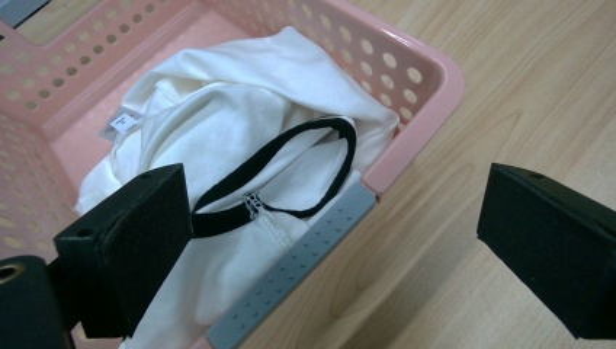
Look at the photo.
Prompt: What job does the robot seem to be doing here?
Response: Handling laundry

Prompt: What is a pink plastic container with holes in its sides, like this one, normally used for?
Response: It is normally used for holding or carrying things such as laundry.

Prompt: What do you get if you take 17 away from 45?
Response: 28

Prompt: Say the depth of the surface at (452, 122). Report lengths in meters. Number only.
Response: 0.210

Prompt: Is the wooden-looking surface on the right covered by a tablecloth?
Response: No, the surface is bare.

Prompt: In this picture, how far from the camera is the white garment located at (218, 108) in meters? Number only.
Response: 0.171

